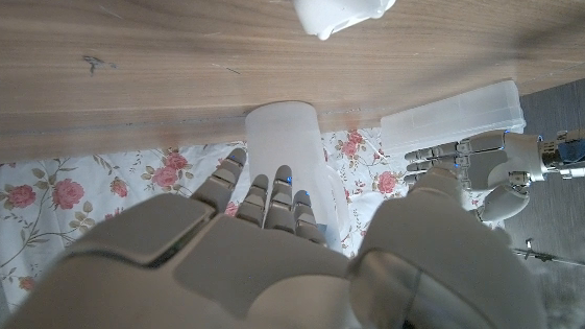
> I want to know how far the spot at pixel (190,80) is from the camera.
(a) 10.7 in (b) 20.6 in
a
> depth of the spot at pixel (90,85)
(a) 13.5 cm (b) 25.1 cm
b
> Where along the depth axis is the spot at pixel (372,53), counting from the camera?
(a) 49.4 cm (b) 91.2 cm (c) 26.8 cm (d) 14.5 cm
c
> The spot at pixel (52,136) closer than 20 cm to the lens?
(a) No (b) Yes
a
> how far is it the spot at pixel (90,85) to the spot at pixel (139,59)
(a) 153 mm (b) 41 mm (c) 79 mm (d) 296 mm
c
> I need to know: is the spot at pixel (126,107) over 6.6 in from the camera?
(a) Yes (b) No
a
